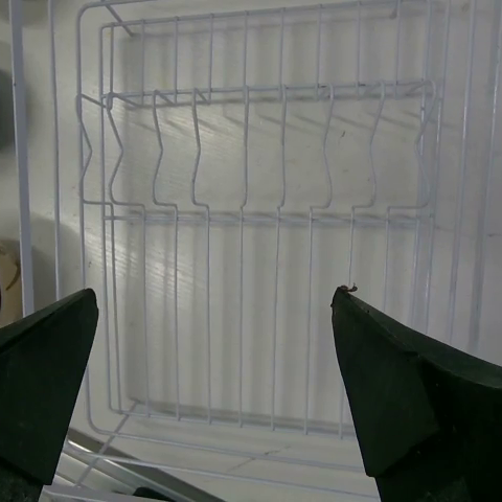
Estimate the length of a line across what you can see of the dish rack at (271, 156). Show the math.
Real size ≈ 39.5 cm
Edges: (56, 249), (483, 249)
Size in the image = 483 − 56 = 427 px
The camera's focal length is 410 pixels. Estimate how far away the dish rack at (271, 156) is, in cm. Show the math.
Depth = focal length × real size ÷ size in the image = 410 × 39.5 ÷ 427 = 37.9 cm
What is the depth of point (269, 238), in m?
0.374
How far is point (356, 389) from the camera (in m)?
0.121
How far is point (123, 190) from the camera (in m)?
0.400
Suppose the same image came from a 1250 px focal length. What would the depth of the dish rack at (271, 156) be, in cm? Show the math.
Depth = focal length × real size ÷ size in the image = 1250 × 39.5 ÷ 427 = 115.6 cm
